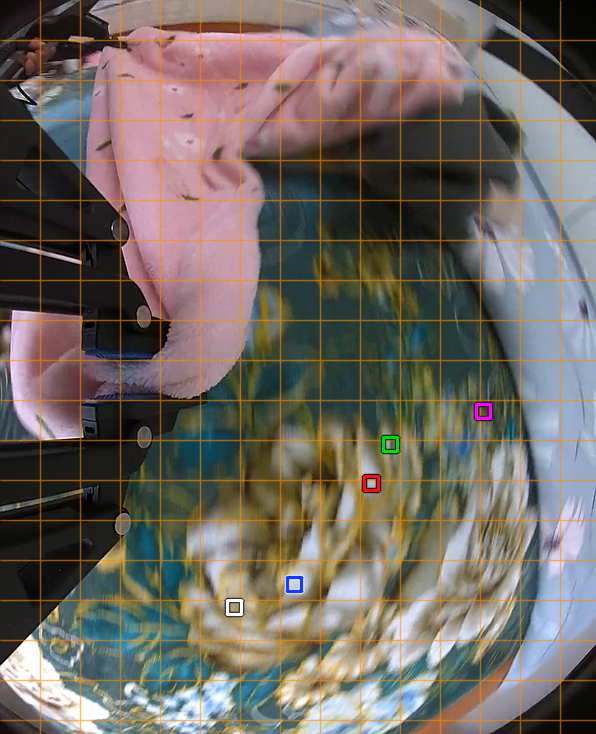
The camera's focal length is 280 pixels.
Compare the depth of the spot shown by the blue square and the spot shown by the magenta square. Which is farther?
I think the spot shown by the magenta square.
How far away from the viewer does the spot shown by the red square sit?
23.1 cm or so.
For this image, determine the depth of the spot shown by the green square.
About 24.3 cm.
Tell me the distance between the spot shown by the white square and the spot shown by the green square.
Somewhere around 20.7 cm.
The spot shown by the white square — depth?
Around 17.9 cm.
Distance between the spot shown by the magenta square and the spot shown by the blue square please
Just about 28.6 cm.
